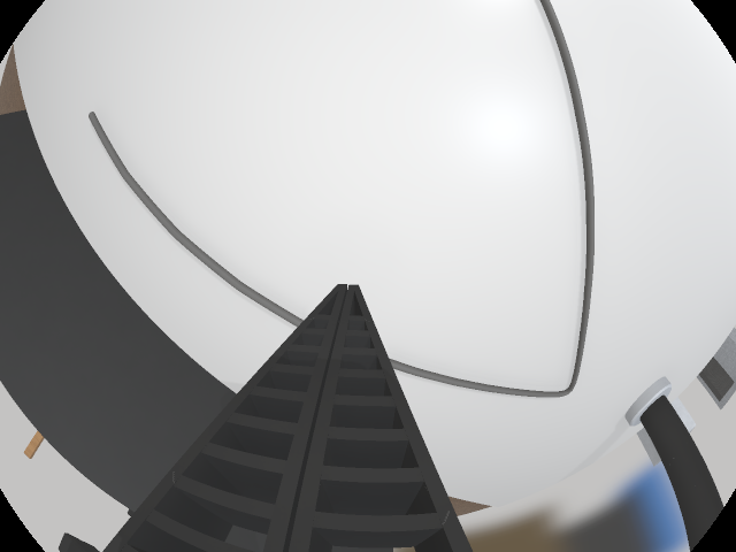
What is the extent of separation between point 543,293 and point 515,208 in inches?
2.27

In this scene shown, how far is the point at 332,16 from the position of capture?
0.249 feet

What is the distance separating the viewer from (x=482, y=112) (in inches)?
3.69

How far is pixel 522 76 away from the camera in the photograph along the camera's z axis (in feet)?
0.271

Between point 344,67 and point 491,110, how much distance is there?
0.067 meters

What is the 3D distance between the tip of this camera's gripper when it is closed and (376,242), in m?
0.034

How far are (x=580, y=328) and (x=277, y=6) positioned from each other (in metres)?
0.263

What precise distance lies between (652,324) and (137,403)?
0.700 metres

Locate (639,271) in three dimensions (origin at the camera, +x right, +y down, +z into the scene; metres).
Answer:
(0.201, -0.003, 0.121)

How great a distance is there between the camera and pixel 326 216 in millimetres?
120

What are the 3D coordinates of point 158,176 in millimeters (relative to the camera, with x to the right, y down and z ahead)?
(-120, -57, 110)

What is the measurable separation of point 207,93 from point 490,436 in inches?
13.28

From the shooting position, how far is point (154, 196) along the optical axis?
4.55 inches

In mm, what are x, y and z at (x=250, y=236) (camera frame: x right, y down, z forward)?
(-61, -20, 126)

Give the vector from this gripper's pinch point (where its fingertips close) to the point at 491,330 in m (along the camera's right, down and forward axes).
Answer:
(0.083, 0.025, 0.041)

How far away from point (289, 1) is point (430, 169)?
109 millimetres

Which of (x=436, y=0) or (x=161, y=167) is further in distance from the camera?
(x=161, y=167)

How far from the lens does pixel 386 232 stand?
12.2cm

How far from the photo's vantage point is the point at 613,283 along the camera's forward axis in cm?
12.7

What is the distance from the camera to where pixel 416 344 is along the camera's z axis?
152 mm

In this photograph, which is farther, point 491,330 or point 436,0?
point 491,330

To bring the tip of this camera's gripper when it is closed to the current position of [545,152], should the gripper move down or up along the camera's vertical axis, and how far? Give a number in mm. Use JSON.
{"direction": "up", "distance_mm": 68}

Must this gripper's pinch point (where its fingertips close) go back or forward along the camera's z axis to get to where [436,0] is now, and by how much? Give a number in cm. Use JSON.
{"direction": "back", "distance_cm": 3.6}

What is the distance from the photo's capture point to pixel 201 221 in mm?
123
